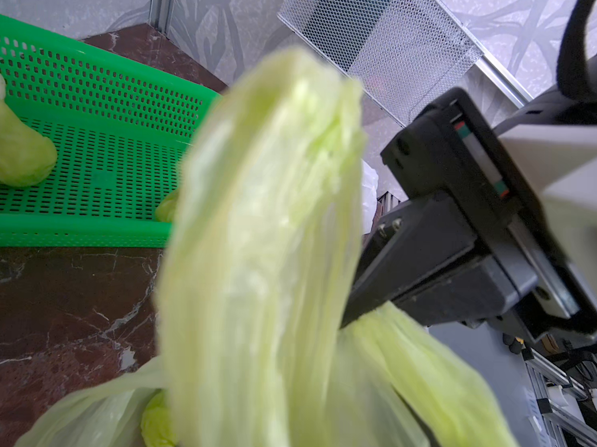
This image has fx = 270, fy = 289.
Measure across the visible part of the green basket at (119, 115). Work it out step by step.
Actual size: about 25.7 cm
Edges: (72, 245), (73, 39)
Size in the image = sqrt((73 - 72)^2 + (245 - 39)^2) = 206 px
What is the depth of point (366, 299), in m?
0.10
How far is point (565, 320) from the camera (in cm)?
10.7
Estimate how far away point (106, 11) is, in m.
0.54
